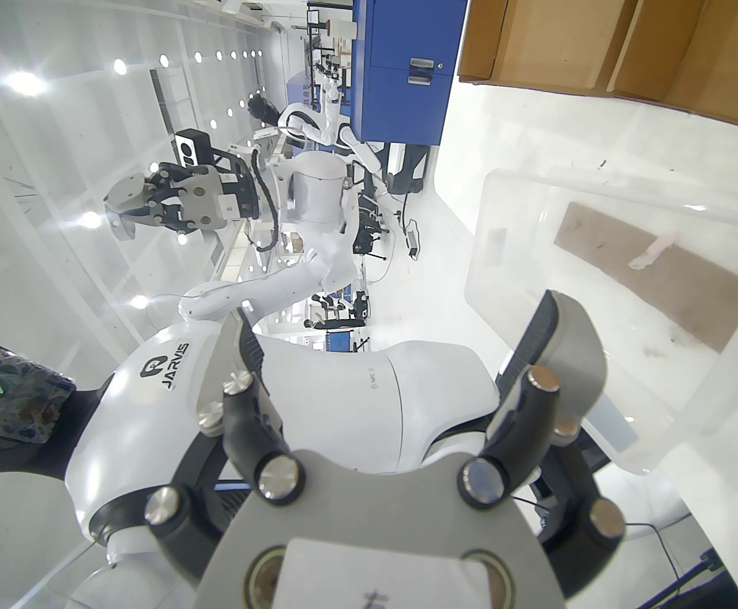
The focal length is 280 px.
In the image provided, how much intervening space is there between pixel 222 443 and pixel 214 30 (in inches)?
331.31

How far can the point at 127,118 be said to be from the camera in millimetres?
3731

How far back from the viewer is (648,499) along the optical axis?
56.3cm

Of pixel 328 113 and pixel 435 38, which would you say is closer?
pixel 435 38

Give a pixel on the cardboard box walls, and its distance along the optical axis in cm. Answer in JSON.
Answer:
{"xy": [576, 41], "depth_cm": 32.0}

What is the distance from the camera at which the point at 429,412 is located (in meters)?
0.445

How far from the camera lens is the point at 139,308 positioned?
400.7 cm

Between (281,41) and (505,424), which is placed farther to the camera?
(281,41)

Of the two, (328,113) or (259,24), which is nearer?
(328,113)

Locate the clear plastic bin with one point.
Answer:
[490,190]

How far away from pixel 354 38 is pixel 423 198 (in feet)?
4.249

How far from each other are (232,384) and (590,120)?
1.451 ft

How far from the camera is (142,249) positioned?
159.80 inches

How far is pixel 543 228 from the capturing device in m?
0.397

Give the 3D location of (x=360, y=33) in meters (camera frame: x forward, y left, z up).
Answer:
(1.174, 0.093, 1.148)

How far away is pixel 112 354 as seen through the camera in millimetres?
3561

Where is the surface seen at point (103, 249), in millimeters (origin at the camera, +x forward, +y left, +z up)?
(3442, 3746, 577)

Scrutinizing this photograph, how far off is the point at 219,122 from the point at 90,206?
145.30 inches

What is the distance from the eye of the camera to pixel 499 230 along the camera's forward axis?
0.405 meters
